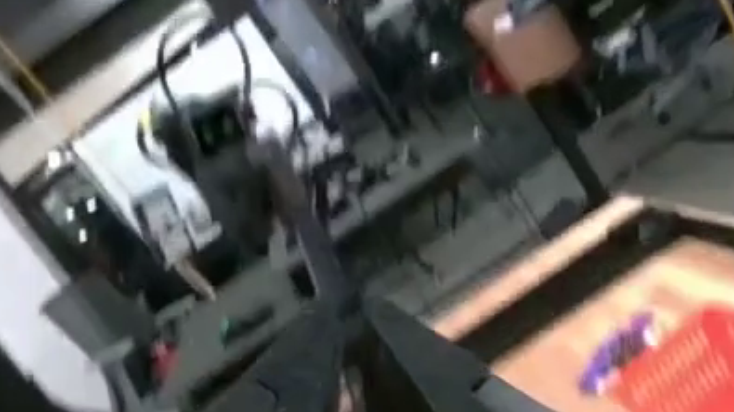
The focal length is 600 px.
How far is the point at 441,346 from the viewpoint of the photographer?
84 mm

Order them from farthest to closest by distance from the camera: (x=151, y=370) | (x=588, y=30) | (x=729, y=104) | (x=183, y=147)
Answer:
1. (x=729, y=104)
2. (x=151, y=370)
3. (x=588, y=30)
4. (x=183, y=147)

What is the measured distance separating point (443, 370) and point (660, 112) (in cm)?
387.2

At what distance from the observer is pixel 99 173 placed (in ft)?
10.243

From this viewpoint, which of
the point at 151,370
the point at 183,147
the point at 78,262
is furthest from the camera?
the point at 78,262

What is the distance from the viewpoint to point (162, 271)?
11.242 ft

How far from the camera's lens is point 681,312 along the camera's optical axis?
1.986 ft

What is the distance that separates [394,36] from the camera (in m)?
3.578

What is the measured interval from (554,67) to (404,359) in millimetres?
2436

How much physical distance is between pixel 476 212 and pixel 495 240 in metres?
0.477

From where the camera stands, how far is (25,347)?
9.974ft

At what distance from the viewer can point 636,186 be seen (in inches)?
117.88

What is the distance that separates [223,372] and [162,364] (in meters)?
1.948

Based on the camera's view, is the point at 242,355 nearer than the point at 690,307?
No

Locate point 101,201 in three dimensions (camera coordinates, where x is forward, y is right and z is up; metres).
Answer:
(3.381, -1.566, 0.029)

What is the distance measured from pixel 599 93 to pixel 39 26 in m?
3.255

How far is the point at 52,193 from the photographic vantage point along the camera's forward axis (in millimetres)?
3365

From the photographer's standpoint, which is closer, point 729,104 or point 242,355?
point 242,355

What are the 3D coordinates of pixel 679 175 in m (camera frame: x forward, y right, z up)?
(2.835, 1.372, 0.134)

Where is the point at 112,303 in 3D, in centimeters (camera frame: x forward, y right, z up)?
(281.1, -124.9, -47.8)

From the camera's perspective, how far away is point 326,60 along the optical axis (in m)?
1.225

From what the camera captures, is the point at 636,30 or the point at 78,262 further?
the point at 78,262

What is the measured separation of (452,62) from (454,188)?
266.0 cm
